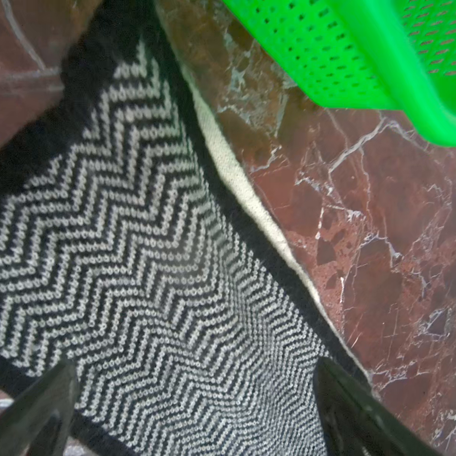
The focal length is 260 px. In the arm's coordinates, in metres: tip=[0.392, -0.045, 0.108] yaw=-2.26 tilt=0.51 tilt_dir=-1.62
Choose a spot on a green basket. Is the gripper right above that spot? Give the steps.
Green basket: pixel (435, 59)
Going straight down, the gripper lands at: (143, 285)
Gap right in the picture ≈ 0.195 m
Gap up in the picture ≈ 0.141 m
Picture right, in the arm's axes = (cos(yaw), sin(yaw)) = (cos(-2.26), sin(-2.26)) = (-0.636, -0.772)
Picture up, in the arm's axes = (-sin(yaw), cos(yaw)) = (0.772, -0.636)
Move = gap right × picture right + gap up × picture up = 0.195 × (-0.636, -0.772) + 0.141 × (0.772, -0.636) = (-0.015, -0.240) m
New position = tip + move = (0.392, -0.045) + (-0.015, -0.240) = (0.377, -0.285) m
Length of the move = √((-0.015)² + (-0.240)²) = 0.240 m
Lined up (within 0.02 m)? 0.240 ≥ 0.02, so no
